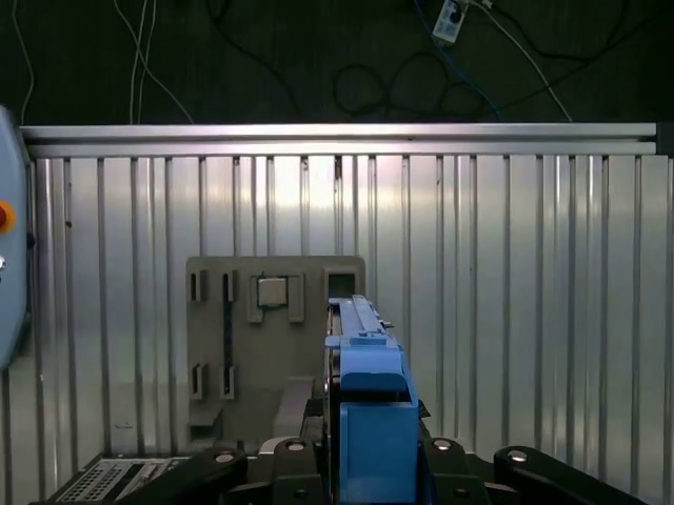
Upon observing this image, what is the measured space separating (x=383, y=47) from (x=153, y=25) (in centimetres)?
73.1

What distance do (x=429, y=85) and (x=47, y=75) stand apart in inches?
47.91

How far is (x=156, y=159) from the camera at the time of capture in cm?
48.9

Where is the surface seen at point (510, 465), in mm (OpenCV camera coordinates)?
(46, 54, 108)

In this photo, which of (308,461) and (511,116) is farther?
(511,116)

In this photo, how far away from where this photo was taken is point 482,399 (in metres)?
0.501

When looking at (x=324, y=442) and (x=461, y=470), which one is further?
(x=324, y=442)

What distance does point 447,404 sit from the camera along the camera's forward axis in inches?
19.69

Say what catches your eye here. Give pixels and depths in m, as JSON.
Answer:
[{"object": "power strip", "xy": [451, 19], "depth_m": 1.303}, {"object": "dark floor", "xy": [237, 89], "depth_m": 1.307}]

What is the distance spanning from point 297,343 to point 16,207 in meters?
0.342

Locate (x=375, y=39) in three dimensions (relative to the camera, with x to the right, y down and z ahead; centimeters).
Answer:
(12.8, -68.6, 130.7)

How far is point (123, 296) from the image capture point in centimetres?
49.2

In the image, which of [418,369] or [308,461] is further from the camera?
[418,369]

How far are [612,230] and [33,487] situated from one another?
29.99 inches

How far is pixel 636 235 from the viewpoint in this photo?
0.501 metres

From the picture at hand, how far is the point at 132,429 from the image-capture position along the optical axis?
49.6cm

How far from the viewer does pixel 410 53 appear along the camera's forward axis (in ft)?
4.307

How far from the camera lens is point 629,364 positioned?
502mm
